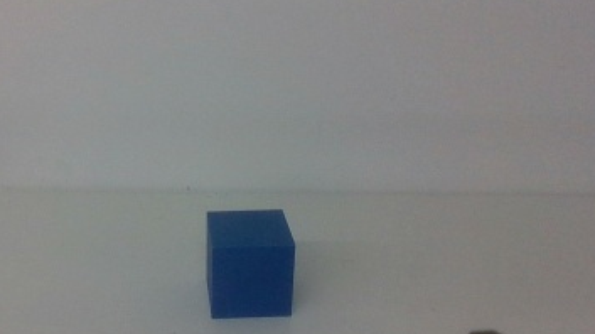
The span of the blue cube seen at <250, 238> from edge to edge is 5.1 cm.
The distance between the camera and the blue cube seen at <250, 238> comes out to 44.9 cm.
